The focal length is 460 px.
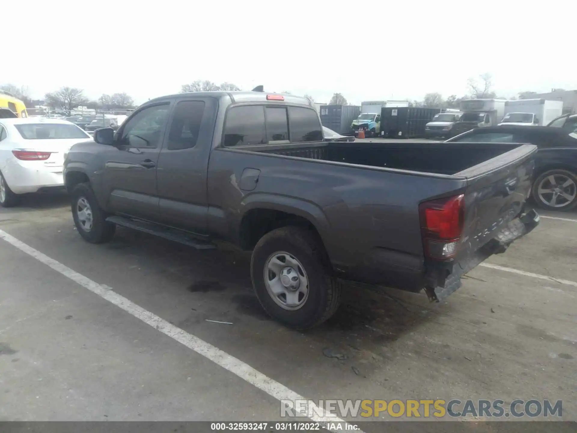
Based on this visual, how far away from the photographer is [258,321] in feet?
13.5

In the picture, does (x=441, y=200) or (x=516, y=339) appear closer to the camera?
(x=441, y=200)

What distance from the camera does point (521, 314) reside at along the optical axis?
164 inches

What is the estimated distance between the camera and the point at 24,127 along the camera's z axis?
866 cm

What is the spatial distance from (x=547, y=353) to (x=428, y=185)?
5.64ft

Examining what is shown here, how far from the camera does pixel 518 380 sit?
320 centimetres

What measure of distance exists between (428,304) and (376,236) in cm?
155

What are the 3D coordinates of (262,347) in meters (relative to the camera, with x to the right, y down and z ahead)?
(-0.21, 1.03, 3.66)

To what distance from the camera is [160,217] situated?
5.02m

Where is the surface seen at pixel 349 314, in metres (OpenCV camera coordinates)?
(0.56, 0.89, 4.24)

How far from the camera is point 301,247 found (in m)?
3.66

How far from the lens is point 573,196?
7.73 meters

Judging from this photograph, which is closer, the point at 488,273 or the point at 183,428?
the point at 183,428

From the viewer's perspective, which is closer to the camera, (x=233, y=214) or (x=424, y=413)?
(x=424, y=413)

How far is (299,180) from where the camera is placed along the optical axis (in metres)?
3.60

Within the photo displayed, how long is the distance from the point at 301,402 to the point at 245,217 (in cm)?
169

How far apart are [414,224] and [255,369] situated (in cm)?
153

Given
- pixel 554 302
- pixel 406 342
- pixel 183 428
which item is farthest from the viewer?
pixel 554 302

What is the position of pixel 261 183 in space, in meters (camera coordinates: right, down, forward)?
(-0.22, -0.28, 3.86)

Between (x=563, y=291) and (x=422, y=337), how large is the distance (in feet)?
6.20

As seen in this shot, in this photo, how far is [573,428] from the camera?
2750mm

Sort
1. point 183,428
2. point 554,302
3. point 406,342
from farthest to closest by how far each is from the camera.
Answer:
point 554,302
point 406,342
point 183,428

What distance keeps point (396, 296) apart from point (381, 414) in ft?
5.94
